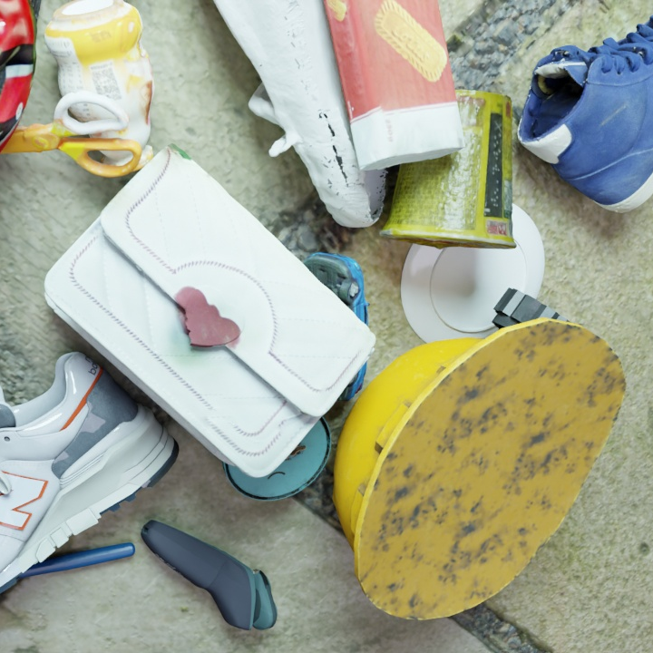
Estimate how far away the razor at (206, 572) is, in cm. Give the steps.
Edge pixels: (153, 520), (268, 629)
True span across the view ≈ 13.3 cm
Span in the image = √((268 - 153)² + (629 - 520)²) = 158 px
Focal length ≈ 830 px
Distance from the camera = focal length × true span / span in the image = 830 × 13.3 / 158 = 69.9 cm
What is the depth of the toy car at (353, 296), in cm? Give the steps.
Edge pixels: (318, 251), (358, 393)
True span across the view ≈ 11.5 cm
Span in the image = √((358 - 318)² + (393 - 251)²) = 148 px
Distance from the camera = focal length × true span / span in the image = 830 × 11.5 / 148 = 64.5 cm
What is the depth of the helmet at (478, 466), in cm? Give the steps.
Edge pixels: (461, 338), (461, 612)
True span across the view ≈ 21.8 cm
Span in the image = 612 - 338 = 274 px
Distance from the camera = focal length × true span / span in the image = 830 × 21.8 / 274 = 66.0 cm
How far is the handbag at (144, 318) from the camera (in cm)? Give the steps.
Edge pixels: (101, 211), (327, 413)
True span across the view ≈ 20.6 cm
Span in the image = √((327 - 101)² + (413 - 211)²) = 303 px
Distance from the camera = focal length × true span / span in the image = 830 × 20.6 / 303 = 56.4 cm
